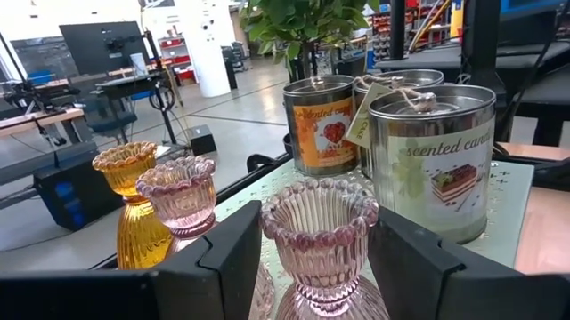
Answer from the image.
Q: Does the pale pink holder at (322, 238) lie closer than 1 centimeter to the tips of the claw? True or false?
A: False.
